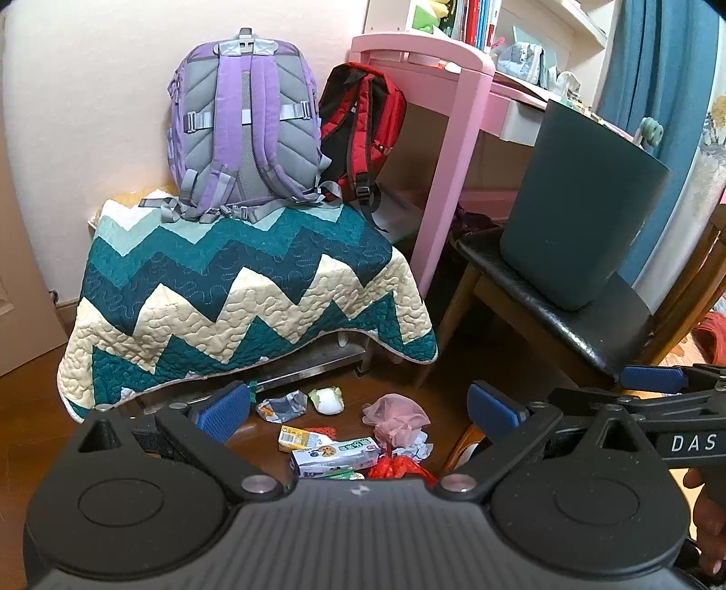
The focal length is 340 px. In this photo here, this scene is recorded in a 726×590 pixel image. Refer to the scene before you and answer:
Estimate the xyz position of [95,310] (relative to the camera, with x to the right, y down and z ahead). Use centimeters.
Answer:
(-39.8, 1.3, 39.9)

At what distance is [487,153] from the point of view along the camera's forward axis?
1212mm

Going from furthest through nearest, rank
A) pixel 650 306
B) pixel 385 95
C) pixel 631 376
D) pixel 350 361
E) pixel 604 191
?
1. pixel 650 306
2. pixel 350 361
3. pixel 385 95
4. pixel 604 191
5. pixel 631 376

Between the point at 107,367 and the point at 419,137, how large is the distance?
41.46 inches

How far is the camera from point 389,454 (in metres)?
0.673

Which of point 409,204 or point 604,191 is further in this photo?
point 409,204

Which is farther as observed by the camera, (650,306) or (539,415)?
(650,306)

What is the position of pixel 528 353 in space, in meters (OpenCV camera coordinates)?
(0.558, 0.169, 1.013)

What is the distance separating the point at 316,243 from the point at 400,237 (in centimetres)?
34.3

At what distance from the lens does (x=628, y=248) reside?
0.405 m

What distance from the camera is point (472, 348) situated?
996mm

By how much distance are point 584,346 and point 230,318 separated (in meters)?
0.558

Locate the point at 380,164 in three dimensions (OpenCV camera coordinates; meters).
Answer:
(0.049, -0.313, 0.730)

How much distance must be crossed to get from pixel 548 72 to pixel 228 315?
0.822 meters

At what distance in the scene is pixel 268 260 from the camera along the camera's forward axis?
1.834 ft

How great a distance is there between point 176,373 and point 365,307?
0.390 metres

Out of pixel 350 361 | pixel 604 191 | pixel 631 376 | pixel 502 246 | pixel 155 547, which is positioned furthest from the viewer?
pixel 350 361

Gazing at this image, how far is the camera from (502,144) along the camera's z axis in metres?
1.210

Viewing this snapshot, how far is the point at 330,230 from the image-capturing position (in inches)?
26.12

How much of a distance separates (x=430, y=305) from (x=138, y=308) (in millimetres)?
618

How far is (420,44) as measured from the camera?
0.526 m

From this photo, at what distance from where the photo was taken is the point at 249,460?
25.12 inches

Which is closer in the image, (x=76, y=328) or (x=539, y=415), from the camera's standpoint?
(x=539, y=415)
